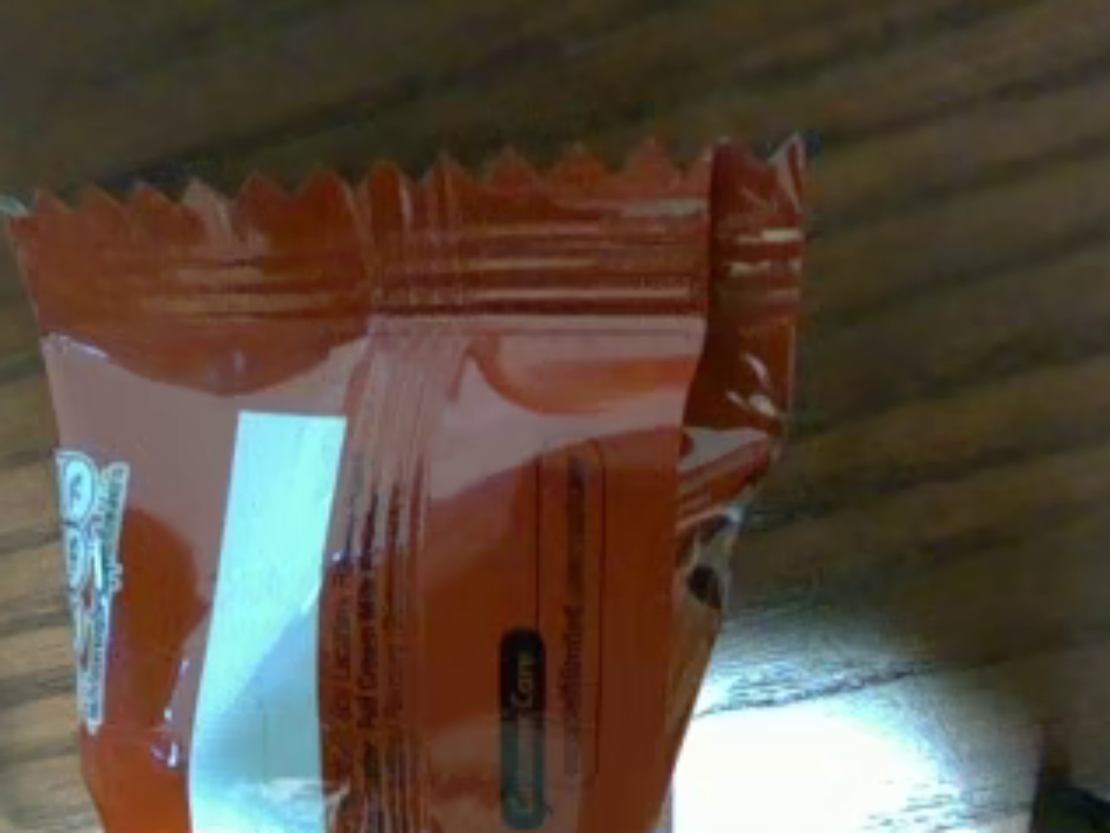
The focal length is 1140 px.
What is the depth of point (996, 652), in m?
0.090
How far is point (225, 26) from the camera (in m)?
0.079
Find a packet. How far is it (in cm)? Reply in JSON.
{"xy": [421, 383], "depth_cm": 6.6}
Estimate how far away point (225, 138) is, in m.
0.082
